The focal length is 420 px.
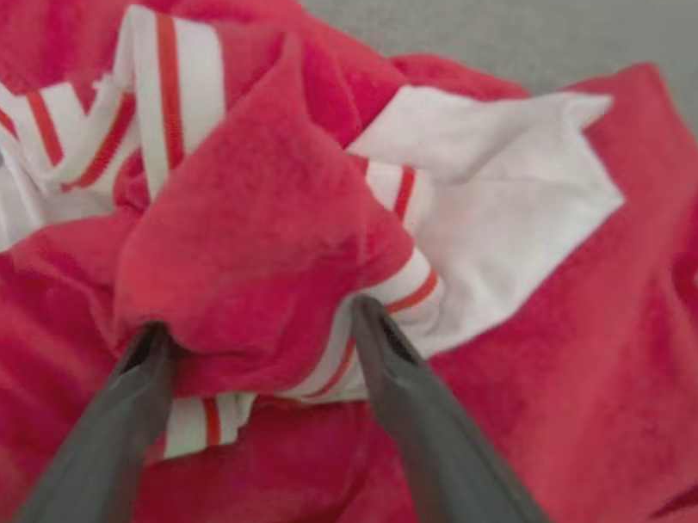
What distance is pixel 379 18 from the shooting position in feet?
0.616

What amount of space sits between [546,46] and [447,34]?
0.043 metres

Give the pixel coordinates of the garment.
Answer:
[239, 206]

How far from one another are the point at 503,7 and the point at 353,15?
6.8 centimetres

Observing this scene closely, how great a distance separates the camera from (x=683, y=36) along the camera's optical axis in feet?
0.686

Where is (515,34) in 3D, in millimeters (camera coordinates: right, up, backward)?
(72, 99, -194)

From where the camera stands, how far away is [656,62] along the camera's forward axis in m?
0.201

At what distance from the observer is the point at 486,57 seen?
0.187 meters

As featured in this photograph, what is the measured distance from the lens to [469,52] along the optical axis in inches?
7.37

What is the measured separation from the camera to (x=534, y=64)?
0.621 feet

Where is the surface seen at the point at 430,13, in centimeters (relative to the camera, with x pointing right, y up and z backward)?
(3.6, 11.1, -19.2)

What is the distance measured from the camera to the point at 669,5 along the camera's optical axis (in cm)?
21.6

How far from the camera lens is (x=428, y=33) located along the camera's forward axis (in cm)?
18.8
